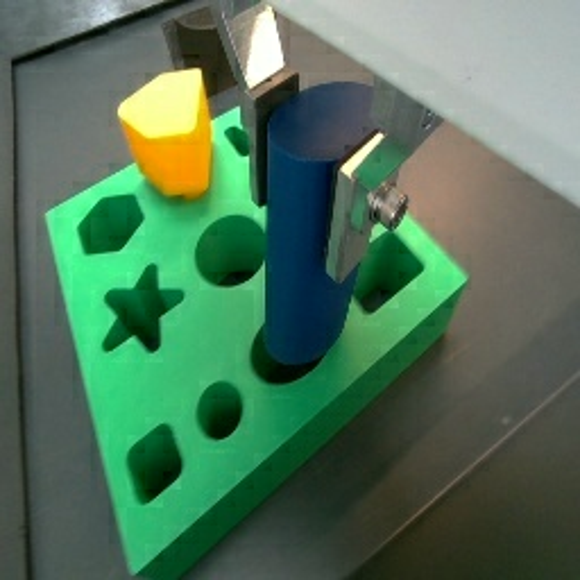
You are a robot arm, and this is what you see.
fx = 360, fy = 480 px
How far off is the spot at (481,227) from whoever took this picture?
I'd say 315 mm.
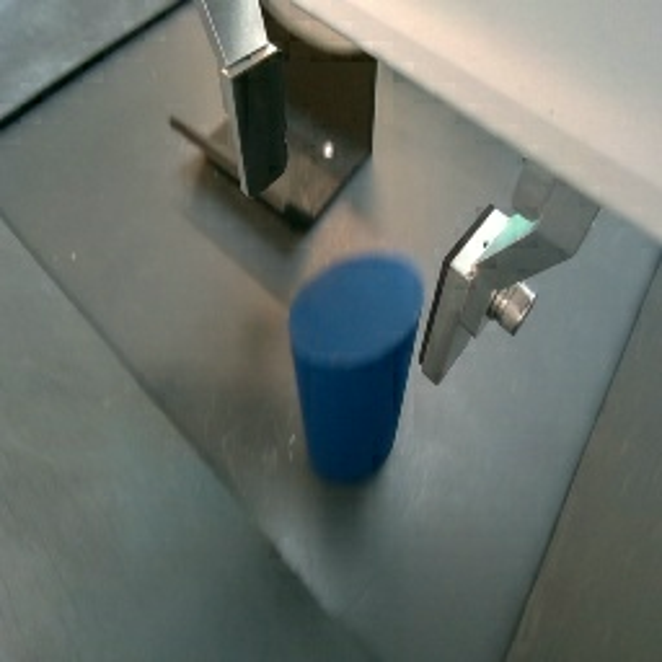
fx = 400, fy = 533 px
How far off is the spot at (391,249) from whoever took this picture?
I'd say 294 mm.
